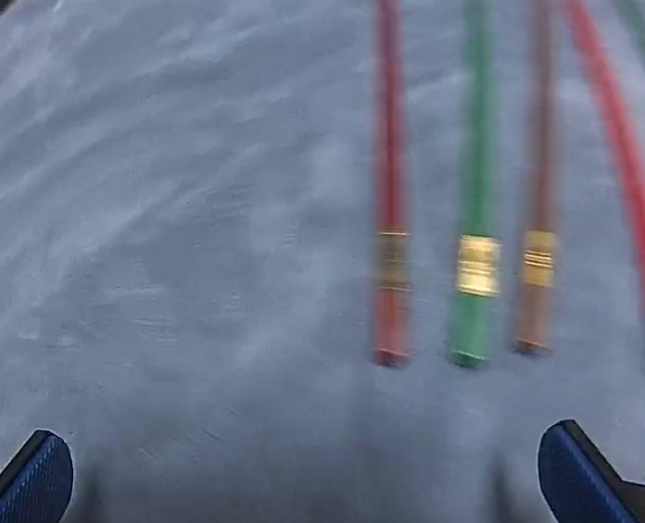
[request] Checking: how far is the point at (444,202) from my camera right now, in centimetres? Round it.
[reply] The point at (444,202) sits about 18 cm away.
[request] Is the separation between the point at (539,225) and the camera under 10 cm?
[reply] Nope.
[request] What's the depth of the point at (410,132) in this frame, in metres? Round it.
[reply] The point at (410,132) sits about 0.19 m away.
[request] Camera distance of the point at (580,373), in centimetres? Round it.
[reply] Depth: 15 cm.
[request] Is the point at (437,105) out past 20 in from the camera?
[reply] Nope.
